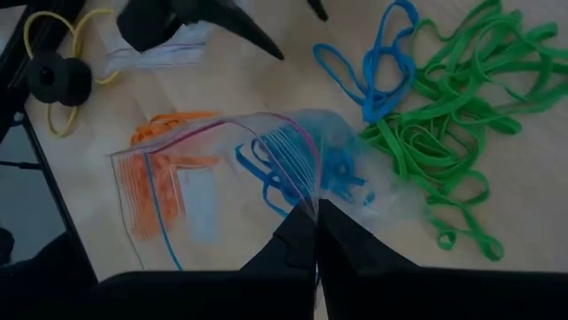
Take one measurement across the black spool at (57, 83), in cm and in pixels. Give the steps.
Physical size ≈ 5.5 cm
Edge pixels: (55, 101), (62, 58)
Size in the image = √((62 - 55)² + (101 - 58)²) = 44 px
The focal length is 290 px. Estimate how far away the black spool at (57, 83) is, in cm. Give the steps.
Depth = focal length · physical size / size in the image = 290 · 5.5 / 44 = 36.2 cm
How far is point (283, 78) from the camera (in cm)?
26.8
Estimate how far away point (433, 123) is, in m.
0.205
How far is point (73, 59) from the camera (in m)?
0.381
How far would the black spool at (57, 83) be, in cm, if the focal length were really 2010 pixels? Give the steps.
Depth = focal length · physical size / size in the image = 2010 · 5.5 / 44 = 251.2 cm
